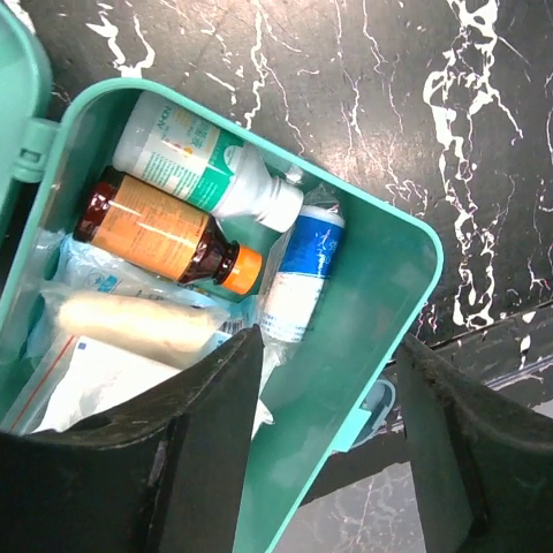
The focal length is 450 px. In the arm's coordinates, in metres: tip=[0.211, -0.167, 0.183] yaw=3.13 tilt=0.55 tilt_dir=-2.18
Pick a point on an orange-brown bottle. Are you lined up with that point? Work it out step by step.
Orange-brown bottle: at (131, 219)
Going straight down, the gripper lands at: (257, 224)
Offset right in the picture ≈ -0.066 m
Offset up in the picture ≈ 0.011 m
Picture right, in the arm's axes = (cos(yaw), sin(yaw)) = (cos(3.13), sin(3.13)) = (-1.000, 0.012)
Picture up, in the arm's axes = (-sin(yaw), cos(yaw)) = (-0.012, -1.000)
Move = offset right × picture right + offset up × picture up = -0.066 × (-1.000, 0.012) + 0.011 × (-0.012, -1.000) = (0.066, -0.012) m
Target = tip + move = (0.211, -0.167) + (0.066, -0.012) = (0.277, -0.179) m
Distance to move = √(0.066² + (-0.012)²) = 0.067 m
Lined up (within 0.02 m)? 0.067 ≥ 0.02, so no
